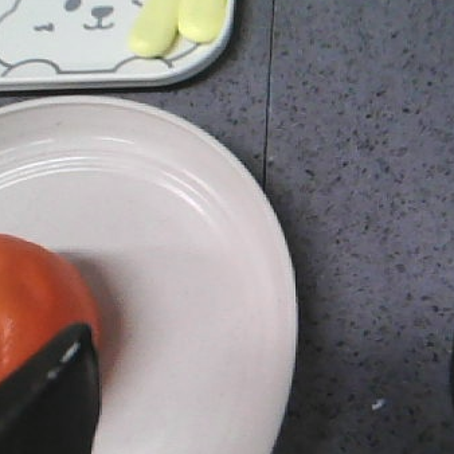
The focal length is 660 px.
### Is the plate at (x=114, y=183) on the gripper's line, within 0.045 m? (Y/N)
N

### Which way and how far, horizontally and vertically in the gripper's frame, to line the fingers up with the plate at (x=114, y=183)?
left: 68 mm and down: 24 mm

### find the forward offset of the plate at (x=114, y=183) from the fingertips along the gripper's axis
157 mm

